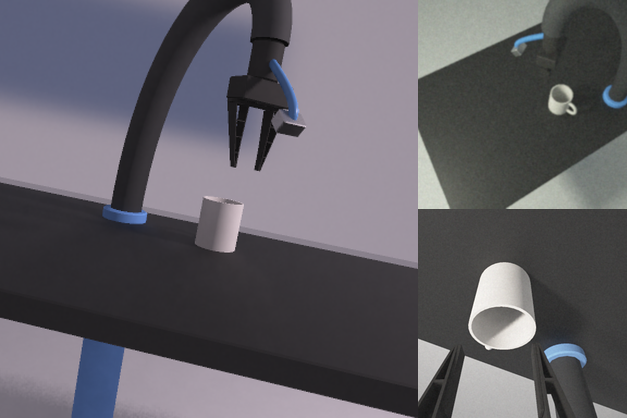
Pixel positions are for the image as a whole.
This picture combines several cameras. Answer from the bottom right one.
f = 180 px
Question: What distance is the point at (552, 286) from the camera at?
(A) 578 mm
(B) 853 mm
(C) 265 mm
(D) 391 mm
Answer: (C) 265 mm

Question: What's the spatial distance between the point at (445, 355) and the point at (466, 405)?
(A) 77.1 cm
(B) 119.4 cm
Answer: (B) 119.4 cm

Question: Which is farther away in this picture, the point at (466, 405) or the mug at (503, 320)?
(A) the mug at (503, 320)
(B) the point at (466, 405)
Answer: (B) the point at (466, 405)

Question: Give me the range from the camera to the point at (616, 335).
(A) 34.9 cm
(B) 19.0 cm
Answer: (A) 34.9 cm

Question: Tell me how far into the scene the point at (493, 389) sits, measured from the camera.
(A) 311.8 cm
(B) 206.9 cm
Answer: (B) 206.9 cm

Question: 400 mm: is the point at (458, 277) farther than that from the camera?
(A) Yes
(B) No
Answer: (B) No

